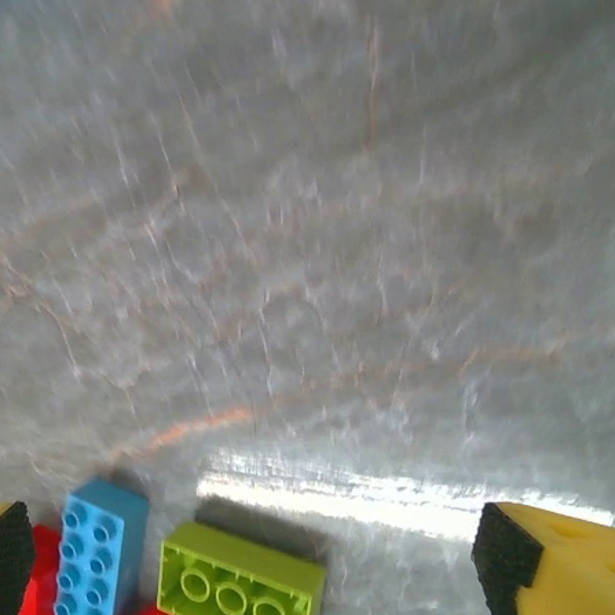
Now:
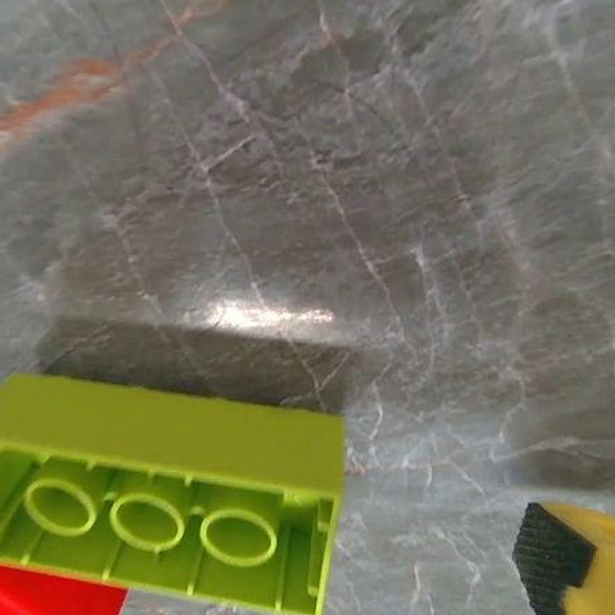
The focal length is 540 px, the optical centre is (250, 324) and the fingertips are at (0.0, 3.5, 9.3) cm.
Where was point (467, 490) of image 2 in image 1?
out of view
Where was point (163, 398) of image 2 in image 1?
[248, 543]
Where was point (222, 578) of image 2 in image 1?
out of view
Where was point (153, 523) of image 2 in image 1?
[234, 601]
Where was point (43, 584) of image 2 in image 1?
out of view
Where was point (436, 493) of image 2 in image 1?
out of view
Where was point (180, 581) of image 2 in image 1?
out of view
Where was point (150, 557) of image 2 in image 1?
out of view
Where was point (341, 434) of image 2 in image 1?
[323, 575]
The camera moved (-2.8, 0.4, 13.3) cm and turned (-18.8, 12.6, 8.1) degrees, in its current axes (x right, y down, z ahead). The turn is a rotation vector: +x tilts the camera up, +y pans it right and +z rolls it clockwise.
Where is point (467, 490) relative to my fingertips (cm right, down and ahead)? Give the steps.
In image 1: out of view, so can't triangulate
Depth ≈ 10.4 cm
Right of the camera = (x − centre x) × depth / focal length = (467 − 250) × 10.4 / 540 = 4.2 cm
Down from the camera = (y − centre y) × depth / focal length = (490 − 324) × 10.4 / 540 = 3.2 cm
From the fingertips = (right, down, depth) − fingertips = (4.2, 3.2, 10.4) − (0.0, 3.5, 9.3) = (4.2, -0.3, 1.1) cm
Would closing now pinch that exact spot? maybe
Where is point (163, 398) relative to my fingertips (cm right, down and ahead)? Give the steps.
In image 1: (248, 543)
Lens distortion: small
Corrected for the turn = (248, 543) rotated by (18.8, -12.6, -8.1) degrees = (149, 364)
Disparity in y = 364 − 398 = -34 px
Pixels from centre = 364 − 324 = 40 px
Depth = (focal length × move down − pixels from centre × move ahead) / disparity = (540 × 0.4 − 40 × 13.3) / (-34) = (216 − 532) / (-34) = -316 / (-34) = 9.3 cm
Right of the camera = (x − centre x) × depth / focal length = (163 − 250) × 9.3 / 540 = -1.5 cm
Down from the camera = (y − centre y) × depth / focal length = (398 − 324) × 9.3 / 540 = 1.3 cm
From the fingertips = (right, down, depth) − fingertips = (-1.5, 1.3, 9.3) − (0.0, 3.5, 9.3) = (-1.5, -2.2, 0.0) cm
Would closing now pinch that exact spot? no
